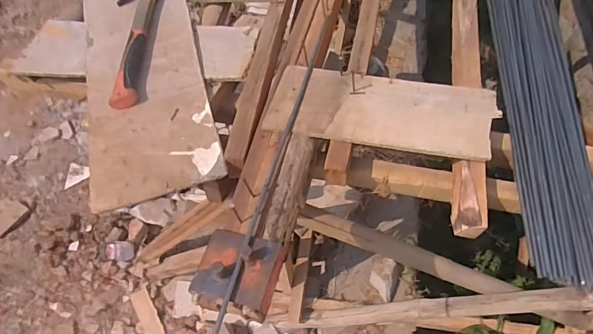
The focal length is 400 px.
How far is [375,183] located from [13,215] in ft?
6.122

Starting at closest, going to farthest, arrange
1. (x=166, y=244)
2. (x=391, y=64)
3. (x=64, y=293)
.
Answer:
(x=166, y=244), (x=64, y=293), (x=391, y=64)

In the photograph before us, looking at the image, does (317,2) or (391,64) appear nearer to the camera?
(317,2)

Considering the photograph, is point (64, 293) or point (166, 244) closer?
point (166, 244)

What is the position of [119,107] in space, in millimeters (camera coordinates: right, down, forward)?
(-301, -102, 729)

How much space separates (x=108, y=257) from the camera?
1.678 m

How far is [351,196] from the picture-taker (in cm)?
152.5

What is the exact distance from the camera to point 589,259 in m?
0.528

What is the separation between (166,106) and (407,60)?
5.611 feet

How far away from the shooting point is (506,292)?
100.5 centimetres

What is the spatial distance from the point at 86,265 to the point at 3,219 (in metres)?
0.503

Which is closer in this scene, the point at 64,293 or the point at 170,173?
the point at 170,173

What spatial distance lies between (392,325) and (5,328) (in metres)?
1.442

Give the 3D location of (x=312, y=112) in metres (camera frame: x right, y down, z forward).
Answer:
(0.030, -0.091, 0.677)

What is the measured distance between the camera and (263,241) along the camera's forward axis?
557mm

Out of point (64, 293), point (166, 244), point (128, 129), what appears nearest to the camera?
point (128, 129)

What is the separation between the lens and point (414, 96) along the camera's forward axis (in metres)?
0.671

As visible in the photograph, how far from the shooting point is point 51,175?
6.703 feet

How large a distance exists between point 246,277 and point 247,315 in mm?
47

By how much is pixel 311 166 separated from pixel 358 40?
0.919 feet

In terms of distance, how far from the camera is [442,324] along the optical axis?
1.366 metres

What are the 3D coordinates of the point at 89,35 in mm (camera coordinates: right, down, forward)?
(-416, -267, 866)

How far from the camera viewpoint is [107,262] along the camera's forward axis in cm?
167.3
